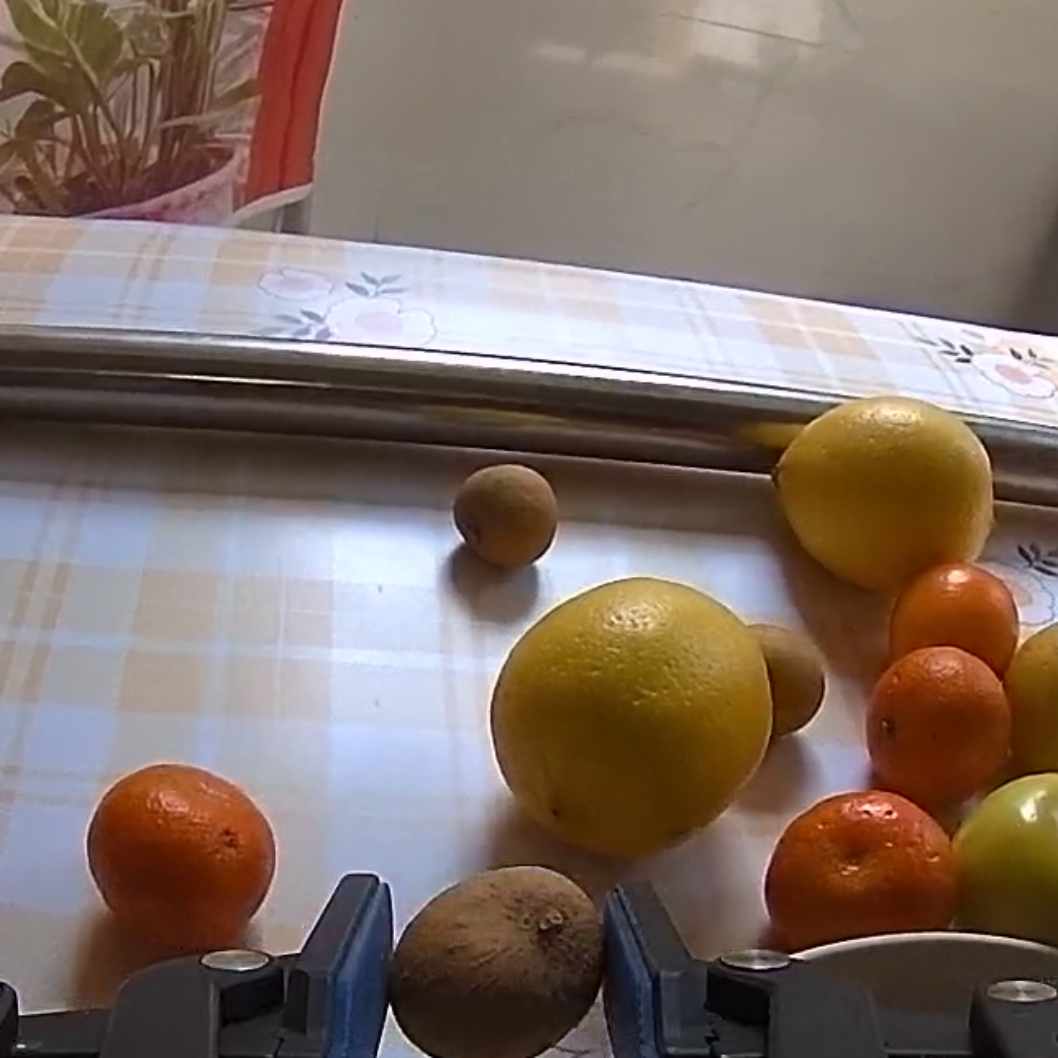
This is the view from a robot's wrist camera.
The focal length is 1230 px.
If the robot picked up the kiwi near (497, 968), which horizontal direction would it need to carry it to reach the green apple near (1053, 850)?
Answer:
Right
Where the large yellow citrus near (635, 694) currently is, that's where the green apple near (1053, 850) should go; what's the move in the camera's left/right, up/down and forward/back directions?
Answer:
Left: 3.5 inches, then up: 1.3 inches, then forward: 0.1 inches
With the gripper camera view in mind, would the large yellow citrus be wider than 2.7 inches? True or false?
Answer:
False
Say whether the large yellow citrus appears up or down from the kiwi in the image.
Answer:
Up
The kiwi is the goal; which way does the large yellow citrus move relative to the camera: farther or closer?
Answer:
Closer
